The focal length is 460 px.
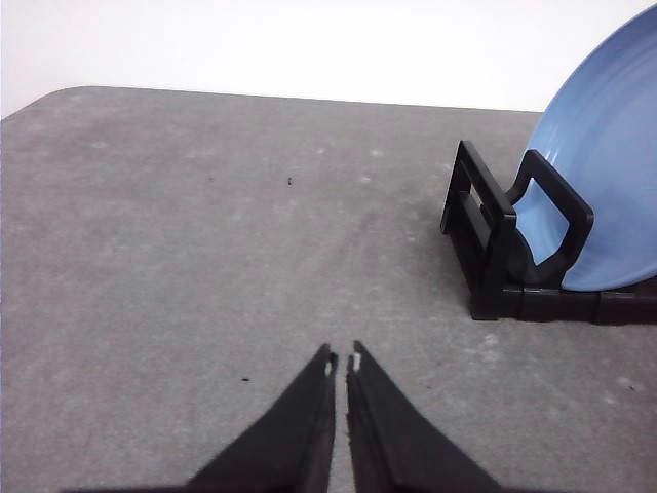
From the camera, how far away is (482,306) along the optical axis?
310 millimetres

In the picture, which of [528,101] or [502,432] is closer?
[502,432]

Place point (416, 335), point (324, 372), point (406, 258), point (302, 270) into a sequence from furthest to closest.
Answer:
point (406, 258) > point (302, 270) > point (416, 335) > point (324, 372)

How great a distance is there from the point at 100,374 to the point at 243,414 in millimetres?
85

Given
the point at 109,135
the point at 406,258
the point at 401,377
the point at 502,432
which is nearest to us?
the point at 502,432

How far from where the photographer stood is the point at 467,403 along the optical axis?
255 millimetres

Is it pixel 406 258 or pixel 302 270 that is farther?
pixel 406 258

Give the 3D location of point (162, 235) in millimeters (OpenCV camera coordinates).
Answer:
(-143, -8, 374)

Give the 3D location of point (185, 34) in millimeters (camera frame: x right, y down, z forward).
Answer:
(-223, -301, 668)

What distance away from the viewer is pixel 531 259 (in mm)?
332

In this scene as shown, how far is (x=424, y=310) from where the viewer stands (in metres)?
0.32

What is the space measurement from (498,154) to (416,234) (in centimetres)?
23.2

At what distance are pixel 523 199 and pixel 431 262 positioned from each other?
0.09 metres

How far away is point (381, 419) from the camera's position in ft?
0.28

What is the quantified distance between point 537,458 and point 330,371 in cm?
17.3

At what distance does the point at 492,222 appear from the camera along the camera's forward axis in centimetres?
30.2

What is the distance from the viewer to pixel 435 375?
0.883ft

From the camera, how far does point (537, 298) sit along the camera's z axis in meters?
0.31

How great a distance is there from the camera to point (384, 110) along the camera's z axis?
69.3 cm

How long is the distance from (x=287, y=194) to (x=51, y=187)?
215mm

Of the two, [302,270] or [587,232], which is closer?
[587,232]

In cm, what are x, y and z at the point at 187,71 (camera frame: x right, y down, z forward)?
(-23.0, -25.9, 69.7)

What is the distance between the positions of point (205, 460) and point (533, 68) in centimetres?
68.3
